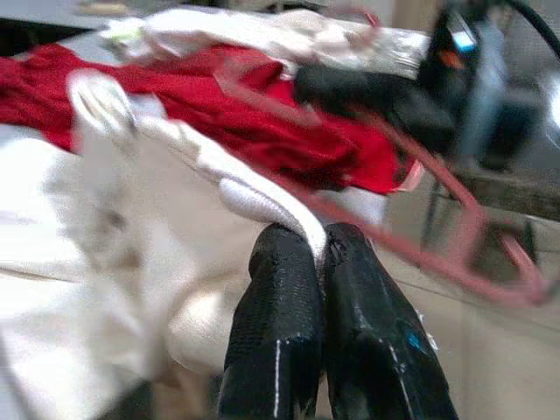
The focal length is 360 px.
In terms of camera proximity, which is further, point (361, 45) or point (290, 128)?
point (361, 45)

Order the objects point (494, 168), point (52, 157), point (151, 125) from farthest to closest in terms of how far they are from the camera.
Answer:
point (52, 157) → point (494, 168) → point (151, 125)

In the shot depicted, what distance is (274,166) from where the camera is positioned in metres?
0.34

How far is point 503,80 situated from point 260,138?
0.713ft

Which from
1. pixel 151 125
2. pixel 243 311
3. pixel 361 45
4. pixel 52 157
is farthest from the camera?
pixel 361 45

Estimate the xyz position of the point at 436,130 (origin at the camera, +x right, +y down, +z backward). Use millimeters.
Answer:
(85, -44, -194)

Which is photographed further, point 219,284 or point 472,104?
point 472,104

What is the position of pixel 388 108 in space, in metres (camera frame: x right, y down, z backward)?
(0.061, -0.059, -0.203)

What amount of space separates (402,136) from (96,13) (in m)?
0.98

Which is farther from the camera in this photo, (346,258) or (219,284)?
(219,284)

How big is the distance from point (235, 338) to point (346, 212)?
0.29 m

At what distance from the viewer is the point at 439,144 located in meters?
0.20

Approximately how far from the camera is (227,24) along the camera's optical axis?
513 mm

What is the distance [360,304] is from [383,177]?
1.102ft

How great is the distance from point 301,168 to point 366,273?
0.27m

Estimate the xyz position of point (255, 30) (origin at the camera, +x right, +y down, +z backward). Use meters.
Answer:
(-0.039, -0.265, -0.514)

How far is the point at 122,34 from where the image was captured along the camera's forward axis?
67.1 cm

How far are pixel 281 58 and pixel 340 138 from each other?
0.738ft

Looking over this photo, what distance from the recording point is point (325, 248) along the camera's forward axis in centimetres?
7.9

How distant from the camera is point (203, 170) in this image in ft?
0.37

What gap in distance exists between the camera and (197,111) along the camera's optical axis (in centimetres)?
38.9

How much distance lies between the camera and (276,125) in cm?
34.6

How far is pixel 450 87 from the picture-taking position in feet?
0.64
